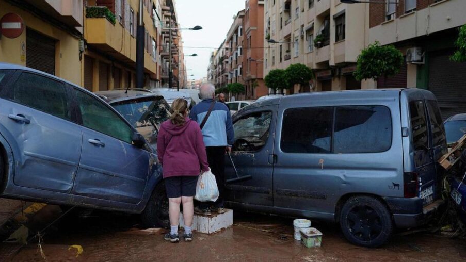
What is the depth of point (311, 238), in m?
5.043
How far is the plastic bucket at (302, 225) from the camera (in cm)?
530.9
